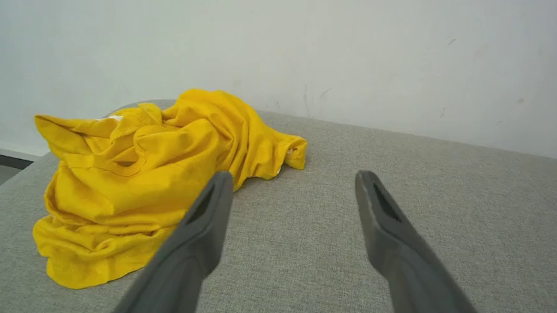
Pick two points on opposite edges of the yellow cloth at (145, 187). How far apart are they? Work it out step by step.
Real size ≈ 22.8 cm
Edges: (45, 204), (304, 161)
Apparent size = √((304 - 45)² + (204 - 161)²) = 263 px
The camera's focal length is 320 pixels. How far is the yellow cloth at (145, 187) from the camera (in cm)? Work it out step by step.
Distance from the camera = focal length × real size / apparent size = 320 × 22.8 / 263 = 27.7 cm
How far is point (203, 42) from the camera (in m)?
0.61
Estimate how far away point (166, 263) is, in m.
0.07
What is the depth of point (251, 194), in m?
0.31
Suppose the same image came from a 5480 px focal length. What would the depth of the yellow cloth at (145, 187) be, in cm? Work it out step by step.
Distance from the camera = focal length × real size / apparent size = 5480 × 22.8 / 263 = 475.1 cm
